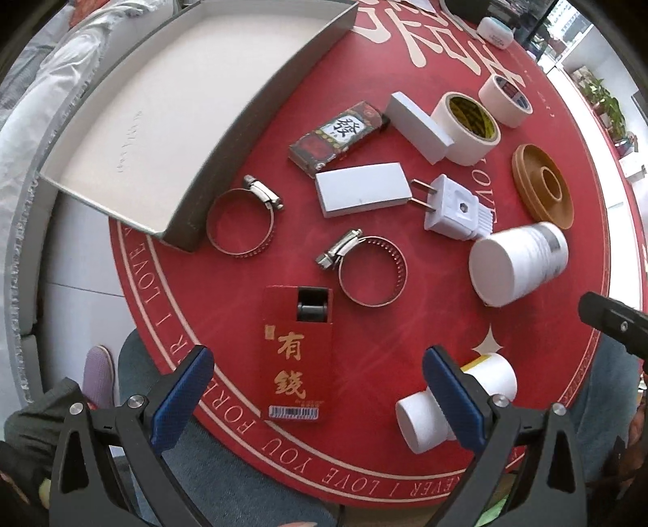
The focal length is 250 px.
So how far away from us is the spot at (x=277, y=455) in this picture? 0.114 m.
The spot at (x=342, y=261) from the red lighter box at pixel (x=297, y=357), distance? 0.050 m.
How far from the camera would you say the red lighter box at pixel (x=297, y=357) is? 0.111 m.
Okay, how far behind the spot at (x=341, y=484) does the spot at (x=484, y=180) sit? 0.030 m.
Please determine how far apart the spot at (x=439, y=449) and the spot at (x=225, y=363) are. 0.142 m.
